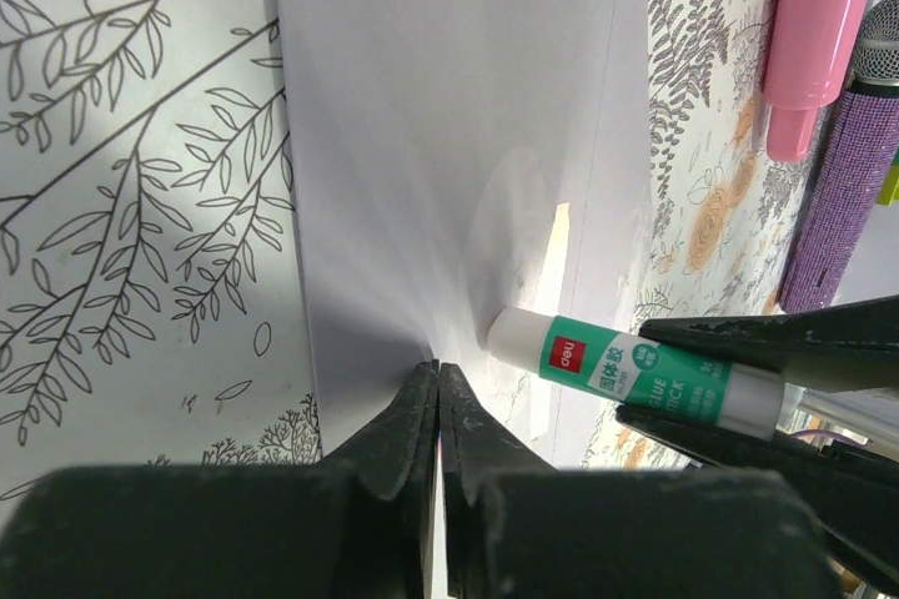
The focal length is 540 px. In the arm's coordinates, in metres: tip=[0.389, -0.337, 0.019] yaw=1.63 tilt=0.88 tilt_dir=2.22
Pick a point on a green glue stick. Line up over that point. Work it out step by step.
Green glue stick: pixel (607, 362)
Going straight down, the gripper lands at: (423, 365)
Error right in the picture ≈ 0.029 m
Error up in the picture ≈ 0.006 m
Picture right, in the arm's axes = (cos(yaw), sin(yaw)) = (cos(1.63), sin(1.63)) = (-0.059, 0.998)
Picture up, in the arm's axes = (-sin(yaw), cos(yaw)) = (-0.998, -0.059)
Move = error right * picture right + error up * picture up = 0.029 * (-0.059, 0.998) + 0.006 * (-0.998, -0.059) = (-0.008, 0.029) m
Target = tip + move = (0.389, -0.337) + (-0.008, 0.029) = (0.381, -0.308) m
Length of the move = sqrt((-0.008)^2 + 0.029^2) = 0.030 m
Lined up before the move (within 0.02 m)? 0.030 >= 0.02, so no
